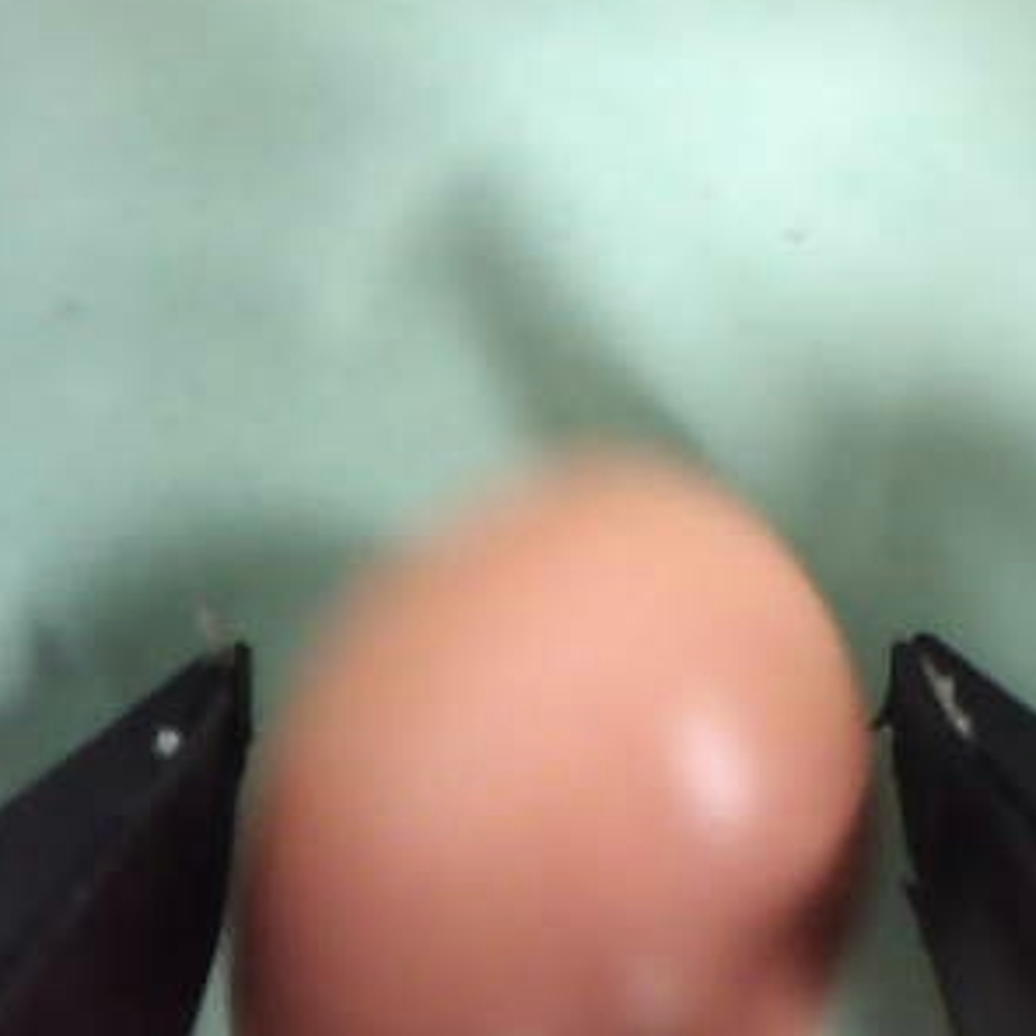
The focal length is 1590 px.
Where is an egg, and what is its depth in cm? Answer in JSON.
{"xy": [554, 855], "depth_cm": 9.4}
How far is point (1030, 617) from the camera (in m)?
0.14
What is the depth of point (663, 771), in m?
0.10
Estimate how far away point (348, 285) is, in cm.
13.8
